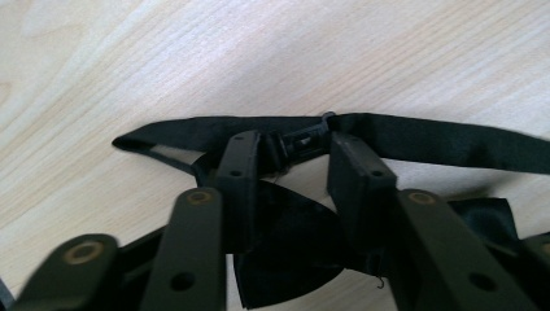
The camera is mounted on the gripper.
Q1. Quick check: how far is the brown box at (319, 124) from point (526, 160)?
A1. brown box not visible

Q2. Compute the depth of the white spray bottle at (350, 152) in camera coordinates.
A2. not in frame

Q3. Guess how far the small clasp is from the lens.
A3. approx. 9.8 centimeters

Q4. Tell me how far into the scene the strap at (453, 141) sits, measured from the camera.
A4. approx. 10.5 centimeters

